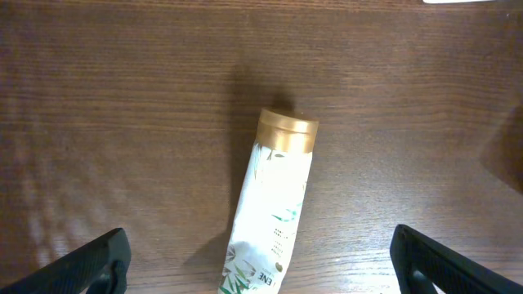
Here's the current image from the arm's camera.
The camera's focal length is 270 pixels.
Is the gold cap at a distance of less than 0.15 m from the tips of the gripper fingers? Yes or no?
Yes.
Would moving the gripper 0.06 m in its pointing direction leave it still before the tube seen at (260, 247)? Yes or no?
Yes.
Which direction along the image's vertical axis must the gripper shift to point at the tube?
down
